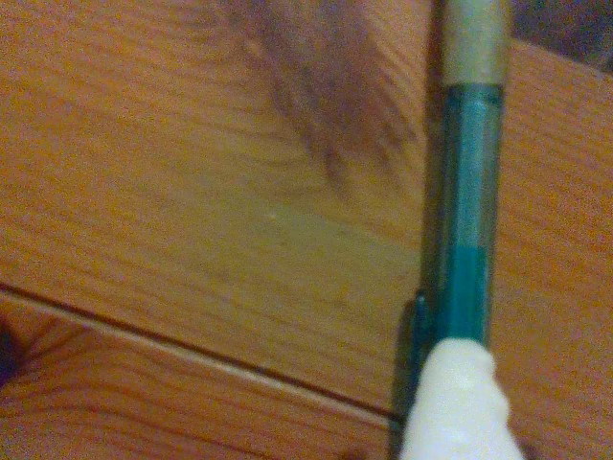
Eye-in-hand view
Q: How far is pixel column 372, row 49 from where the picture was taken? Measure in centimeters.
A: 7.4
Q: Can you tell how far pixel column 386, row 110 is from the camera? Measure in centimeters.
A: 7.4
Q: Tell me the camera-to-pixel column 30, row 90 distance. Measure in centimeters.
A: 7.1
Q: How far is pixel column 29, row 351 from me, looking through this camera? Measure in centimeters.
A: 7.0
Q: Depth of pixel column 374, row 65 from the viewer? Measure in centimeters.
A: 7.4
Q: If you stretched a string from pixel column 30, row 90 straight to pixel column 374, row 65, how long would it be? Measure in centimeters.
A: 10.8
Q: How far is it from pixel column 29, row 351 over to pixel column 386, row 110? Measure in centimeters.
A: 13.3
